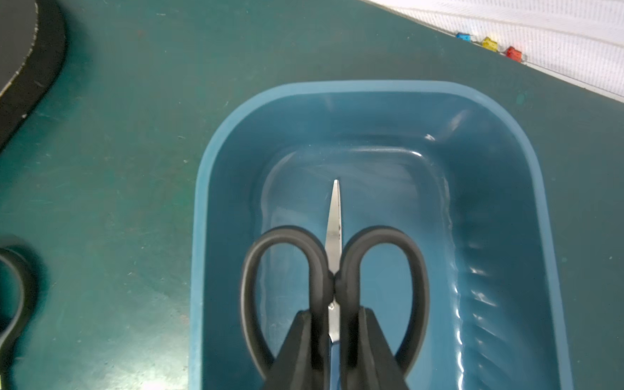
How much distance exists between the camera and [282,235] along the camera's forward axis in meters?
0.089

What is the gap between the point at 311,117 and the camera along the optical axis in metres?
0.140

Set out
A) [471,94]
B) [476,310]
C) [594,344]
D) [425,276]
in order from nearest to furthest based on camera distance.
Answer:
[425,276], [471,94], [476,310], [594,344]

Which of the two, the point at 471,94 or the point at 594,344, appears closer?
the point at 471,94

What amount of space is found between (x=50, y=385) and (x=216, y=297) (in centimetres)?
14.7

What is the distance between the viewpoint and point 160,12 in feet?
0.642

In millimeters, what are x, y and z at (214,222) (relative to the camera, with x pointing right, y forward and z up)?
(-48, 119, -13)

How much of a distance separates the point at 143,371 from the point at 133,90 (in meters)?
0.188

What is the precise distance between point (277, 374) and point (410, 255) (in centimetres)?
5.9

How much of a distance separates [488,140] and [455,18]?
0.447 feet

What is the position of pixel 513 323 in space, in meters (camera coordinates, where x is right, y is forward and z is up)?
(0.109, 0.125, -0.065)

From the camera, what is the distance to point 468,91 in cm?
12.2

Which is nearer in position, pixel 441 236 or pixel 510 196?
pixel 510 196

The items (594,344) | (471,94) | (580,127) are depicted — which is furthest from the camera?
(580,127)

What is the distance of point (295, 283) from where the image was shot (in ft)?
0.545

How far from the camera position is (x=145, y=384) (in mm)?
161

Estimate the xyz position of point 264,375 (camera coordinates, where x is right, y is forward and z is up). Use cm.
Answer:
(-1.8, 9.0, -6.3)

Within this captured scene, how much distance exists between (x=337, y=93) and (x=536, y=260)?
12.4cm

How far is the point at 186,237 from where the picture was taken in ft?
0.571

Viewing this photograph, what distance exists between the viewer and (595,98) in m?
0.200

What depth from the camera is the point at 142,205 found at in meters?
0.176

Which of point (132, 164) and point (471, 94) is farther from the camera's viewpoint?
point (132, 164)

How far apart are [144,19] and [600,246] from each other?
0.403 meters
